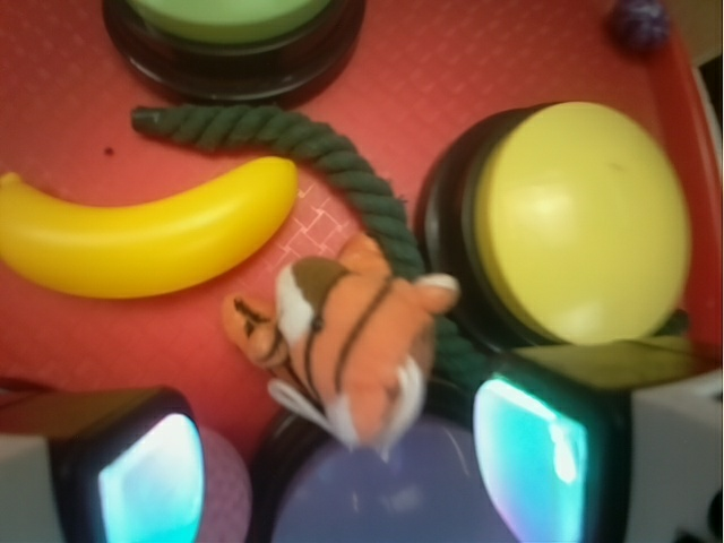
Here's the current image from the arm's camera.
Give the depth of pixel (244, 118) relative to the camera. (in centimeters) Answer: That's 10.8 cm.
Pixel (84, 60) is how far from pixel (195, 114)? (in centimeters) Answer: Somewhere around 5.0 cm.
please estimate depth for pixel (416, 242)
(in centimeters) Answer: I'd say 11.7 cm.
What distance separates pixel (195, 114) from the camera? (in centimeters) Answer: Around 10.7 cm.
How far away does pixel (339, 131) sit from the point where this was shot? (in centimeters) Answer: Looks like 12.3 cm.
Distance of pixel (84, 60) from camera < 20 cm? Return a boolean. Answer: True
